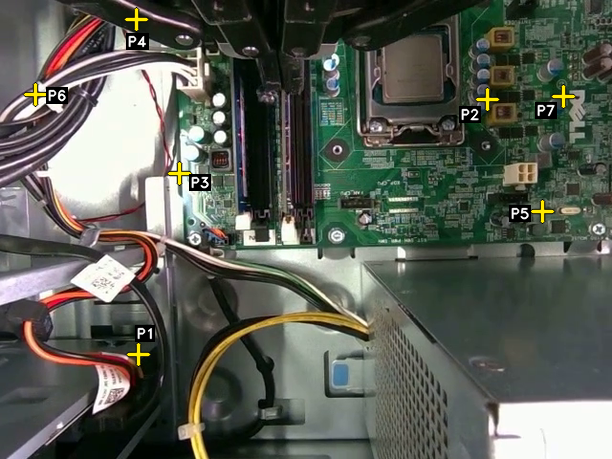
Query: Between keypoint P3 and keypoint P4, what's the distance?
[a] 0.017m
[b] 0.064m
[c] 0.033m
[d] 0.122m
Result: d
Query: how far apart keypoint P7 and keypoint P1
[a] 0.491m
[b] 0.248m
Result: b
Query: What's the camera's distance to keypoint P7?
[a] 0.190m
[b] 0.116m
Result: a
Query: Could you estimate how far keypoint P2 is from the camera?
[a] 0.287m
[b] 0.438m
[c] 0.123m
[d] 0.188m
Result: d
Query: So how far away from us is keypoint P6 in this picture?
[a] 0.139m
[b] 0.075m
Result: a
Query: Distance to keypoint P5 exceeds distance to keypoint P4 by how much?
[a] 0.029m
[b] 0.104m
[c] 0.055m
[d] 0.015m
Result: b
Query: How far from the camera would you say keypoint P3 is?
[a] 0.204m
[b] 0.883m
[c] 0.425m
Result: a
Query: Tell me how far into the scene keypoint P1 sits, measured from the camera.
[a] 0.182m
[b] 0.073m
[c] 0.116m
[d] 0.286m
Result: a
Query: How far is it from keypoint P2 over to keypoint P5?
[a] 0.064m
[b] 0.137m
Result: a
